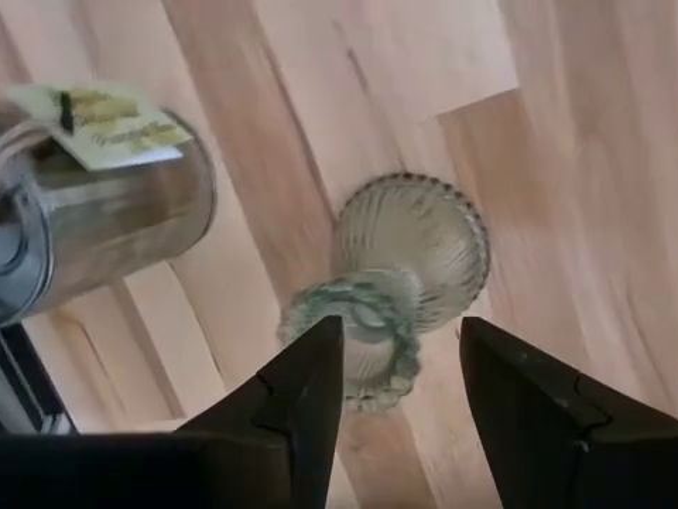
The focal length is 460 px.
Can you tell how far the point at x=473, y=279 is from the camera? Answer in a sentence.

The estimated depth of the point at x=473, y=279 from the camera is 18.6 cm.

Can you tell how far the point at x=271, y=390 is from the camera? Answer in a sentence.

The estimated depth of the point at x=271, y=390 from the camera is 6.9 cm.

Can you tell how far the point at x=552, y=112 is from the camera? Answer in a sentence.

The estimated depth of the point at x=552, y=112 from the camera is 16.6 cm.

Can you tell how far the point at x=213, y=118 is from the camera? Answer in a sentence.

The estimated depth of the point at x=213, y=118 from the camera is 21.9 cm.

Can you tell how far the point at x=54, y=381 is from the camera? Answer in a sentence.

The estimated depth of the point at x=54, y=381 from the camera is 30.6 cm.

